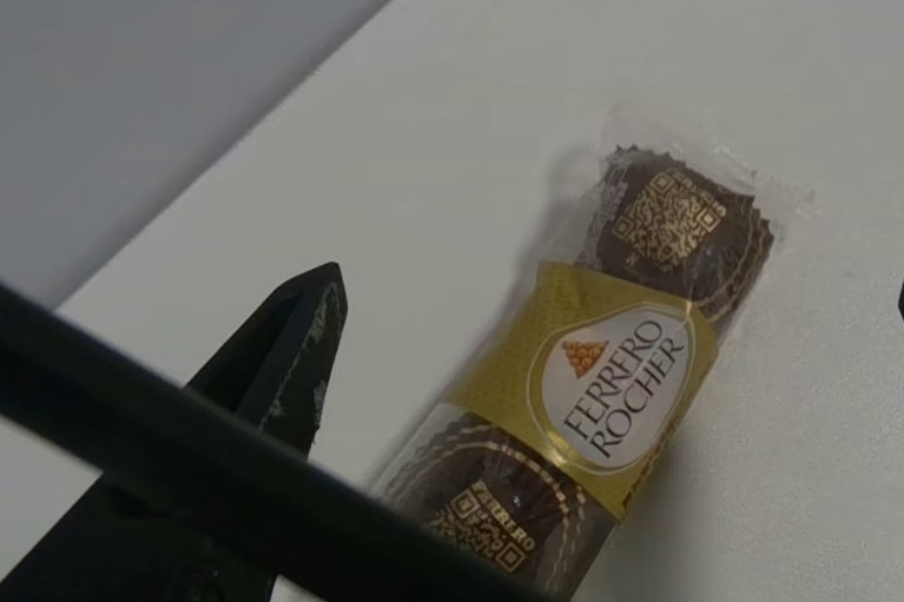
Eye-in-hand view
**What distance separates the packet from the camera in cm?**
14 cm

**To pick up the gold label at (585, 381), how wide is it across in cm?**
4 cm

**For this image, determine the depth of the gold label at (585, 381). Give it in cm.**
15 cm

